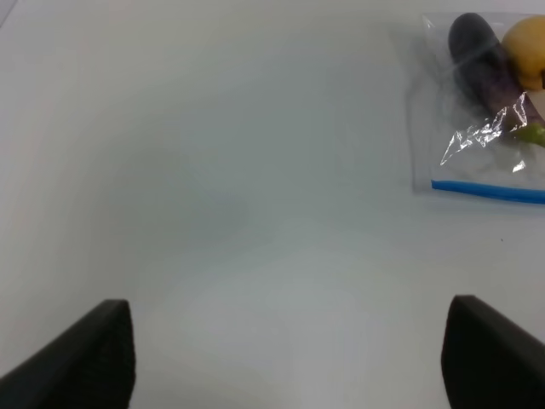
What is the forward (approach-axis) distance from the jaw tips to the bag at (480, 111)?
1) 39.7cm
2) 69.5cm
1
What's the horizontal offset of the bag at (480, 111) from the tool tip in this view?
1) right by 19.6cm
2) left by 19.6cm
1
